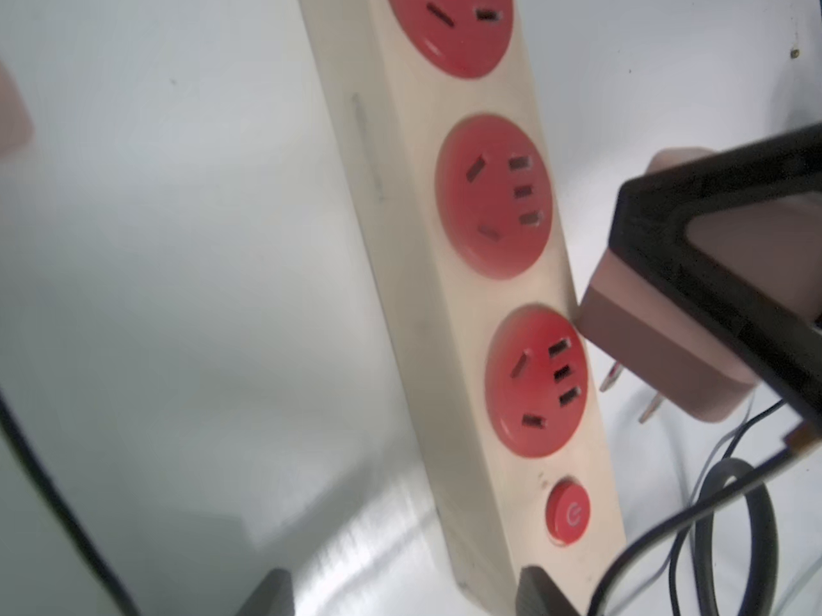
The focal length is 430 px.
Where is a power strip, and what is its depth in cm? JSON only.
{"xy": [411, 24], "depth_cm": 9.2}
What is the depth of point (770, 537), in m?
0.14
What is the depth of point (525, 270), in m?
0.11
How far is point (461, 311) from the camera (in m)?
0.10
